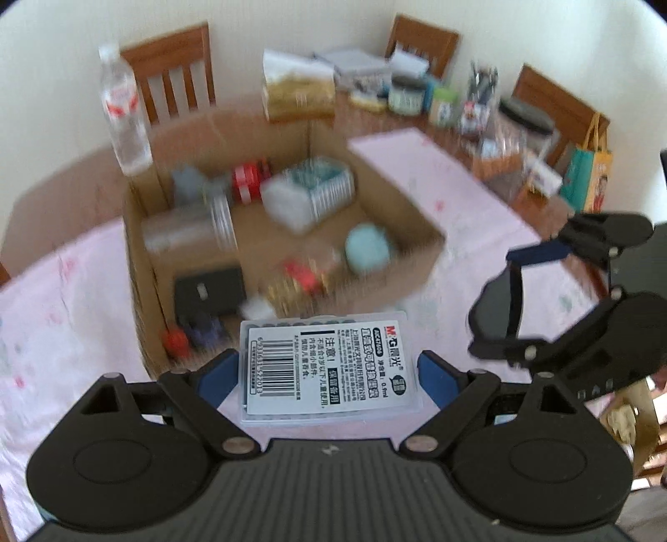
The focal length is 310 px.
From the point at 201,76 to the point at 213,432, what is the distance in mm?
1289

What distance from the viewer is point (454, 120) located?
0.519 metres

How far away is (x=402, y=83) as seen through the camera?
0.492m

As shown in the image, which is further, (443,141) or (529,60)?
(529,60)

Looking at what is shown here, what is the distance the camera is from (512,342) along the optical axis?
15.4cm

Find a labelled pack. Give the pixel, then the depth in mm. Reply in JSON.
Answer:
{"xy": [327, 371], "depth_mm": 139}

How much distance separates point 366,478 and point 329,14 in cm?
156.7

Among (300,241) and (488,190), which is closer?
(300,241)

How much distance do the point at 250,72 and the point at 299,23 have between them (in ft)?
1.033

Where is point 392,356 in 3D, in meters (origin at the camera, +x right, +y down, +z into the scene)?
(0.030, 0.036, 0.144)

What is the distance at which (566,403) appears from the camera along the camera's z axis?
0.064 meters

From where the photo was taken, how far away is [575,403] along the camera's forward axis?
0.200 ft

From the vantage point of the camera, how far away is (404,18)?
1.034 metres

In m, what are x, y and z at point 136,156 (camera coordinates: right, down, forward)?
(-0.312, -0.200, 0.402)

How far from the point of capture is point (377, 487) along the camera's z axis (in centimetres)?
4.7

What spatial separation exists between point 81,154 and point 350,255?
1.260 m

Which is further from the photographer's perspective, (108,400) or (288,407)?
(288,407)

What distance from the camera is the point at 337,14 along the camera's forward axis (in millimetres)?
1029
